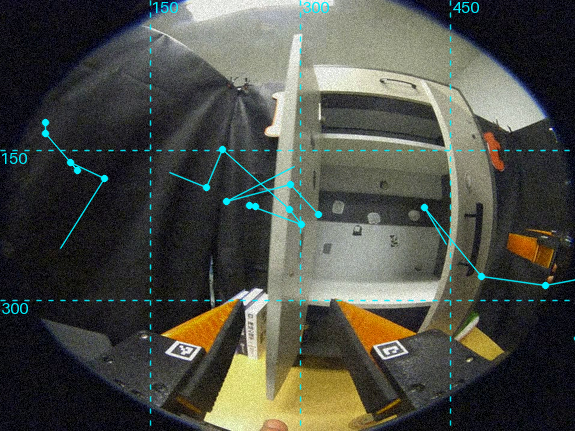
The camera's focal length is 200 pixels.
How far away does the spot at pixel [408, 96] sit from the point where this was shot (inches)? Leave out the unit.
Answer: 14.0
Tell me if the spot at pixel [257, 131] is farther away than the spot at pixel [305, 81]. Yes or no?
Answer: Yes.
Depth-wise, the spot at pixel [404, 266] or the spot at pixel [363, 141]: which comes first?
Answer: spot at pixel [363, 141]
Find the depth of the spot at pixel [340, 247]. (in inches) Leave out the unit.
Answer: 25.8
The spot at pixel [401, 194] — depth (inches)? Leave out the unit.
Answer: 23.6
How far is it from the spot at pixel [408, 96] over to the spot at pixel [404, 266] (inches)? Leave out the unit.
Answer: 25.7
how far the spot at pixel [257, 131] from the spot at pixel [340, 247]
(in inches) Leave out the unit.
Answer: 26.6
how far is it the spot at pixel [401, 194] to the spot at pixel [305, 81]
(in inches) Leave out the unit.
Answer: 22.1
